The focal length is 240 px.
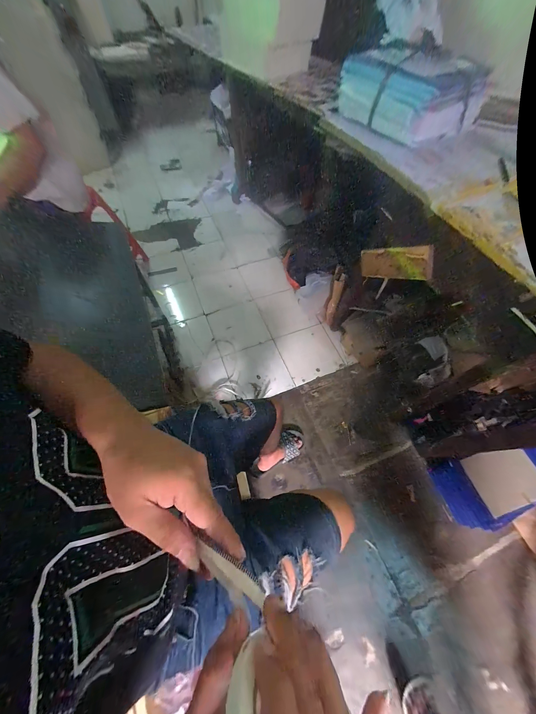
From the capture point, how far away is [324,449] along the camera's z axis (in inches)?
41.51

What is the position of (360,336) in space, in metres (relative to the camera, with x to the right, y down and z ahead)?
(0.469, -0.103, 1.211)

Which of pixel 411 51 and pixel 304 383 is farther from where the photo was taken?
pixel 304 383

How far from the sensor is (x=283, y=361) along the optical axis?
1271 mm

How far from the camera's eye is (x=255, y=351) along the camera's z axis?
1293 millimetres

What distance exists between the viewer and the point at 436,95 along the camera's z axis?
0.558 metres

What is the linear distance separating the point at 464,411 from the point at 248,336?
102.4 centimetres

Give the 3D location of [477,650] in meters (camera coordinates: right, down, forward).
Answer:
(0.693, 0.972, 0.789)

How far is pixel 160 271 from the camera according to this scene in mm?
1516

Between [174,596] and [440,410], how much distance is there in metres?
1.095

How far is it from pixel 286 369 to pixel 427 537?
0.875 meters

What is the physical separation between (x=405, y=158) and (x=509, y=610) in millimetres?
1529

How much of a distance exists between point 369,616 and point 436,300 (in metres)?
1.153

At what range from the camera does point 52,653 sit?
15.9 cm

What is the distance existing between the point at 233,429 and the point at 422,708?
3.015 ft

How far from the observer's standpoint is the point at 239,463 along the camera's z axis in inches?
22.32

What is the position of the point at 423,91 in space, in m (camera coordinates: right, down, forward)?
(0.376, -0.641, 0.576)

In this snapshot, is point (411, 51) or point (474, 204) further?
point (411, 51)

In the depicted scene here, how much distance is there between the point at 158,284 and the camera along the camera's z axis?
152.4 centimetres

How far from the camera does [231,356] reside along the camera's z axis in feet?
4.173

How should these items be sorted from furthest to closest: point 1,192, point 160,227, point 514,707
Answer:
point 160,227 > point 1,192 > point 514,707

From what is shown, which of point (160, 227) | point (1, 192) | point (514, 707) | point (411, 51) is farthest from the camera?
point (160, 227)
